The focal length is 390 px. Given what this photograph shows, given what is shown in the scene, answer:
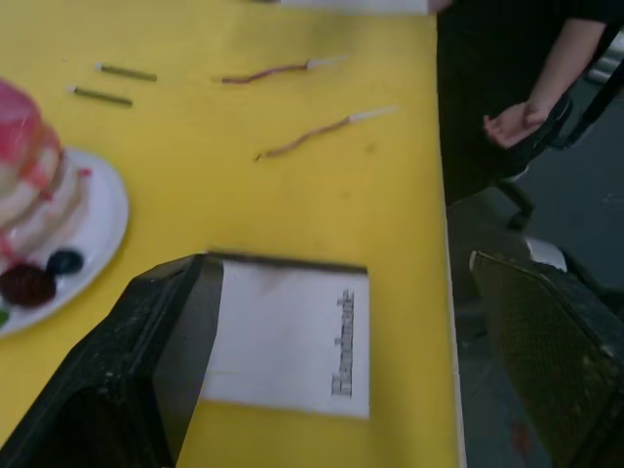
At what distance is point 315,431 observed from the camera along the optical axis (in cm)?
14.3

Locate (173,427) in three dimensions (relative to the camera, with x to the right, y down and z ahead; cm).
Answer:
(-2.4, 3.3, 6.6)

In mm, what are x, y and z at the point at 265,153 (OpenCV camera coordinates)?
(-30, -51, 242)

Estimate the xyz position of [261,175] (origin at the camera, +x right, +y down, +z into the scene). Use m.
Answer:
(-0.031, -0.035, 0.229)

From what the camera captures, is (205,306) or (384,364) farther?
(384,364)

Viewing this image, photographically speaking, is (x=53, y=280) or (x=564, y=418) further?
(x=53, y=280)

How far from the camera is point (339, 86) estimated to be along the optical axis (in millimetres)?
294

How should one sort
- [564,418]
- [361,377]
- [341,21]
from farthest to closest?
[341,21]
[361,377]
[564,418]

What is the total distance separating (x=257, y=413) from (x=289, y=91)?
0.736 feet

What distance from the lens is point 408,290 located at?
18.5 centimetres

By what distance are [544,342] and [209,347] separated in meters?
0.07

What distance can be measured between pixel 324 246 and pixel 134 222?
3.96 inches

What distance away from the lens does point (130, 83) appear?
28.5 centimetres

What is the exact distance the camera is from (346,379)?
156 millimetres

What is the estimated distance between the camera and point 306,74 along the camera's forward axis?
30.2 cm

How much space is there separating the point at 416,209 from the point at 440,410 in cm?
10.8

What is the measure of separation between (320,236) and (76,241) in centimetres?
11.4

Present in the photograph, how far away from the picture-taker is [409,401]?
15.4 cm

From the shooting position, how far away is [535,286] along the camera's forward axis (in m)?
0.08

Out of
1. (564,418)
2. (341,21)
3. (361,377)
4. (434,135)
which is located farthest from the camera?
(341,21)

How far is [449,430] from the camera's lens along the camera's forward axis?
148 mm

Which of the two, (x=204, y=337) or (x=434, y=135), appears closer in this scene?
(x=204, y=337)

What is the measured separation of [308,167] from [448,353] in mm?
131
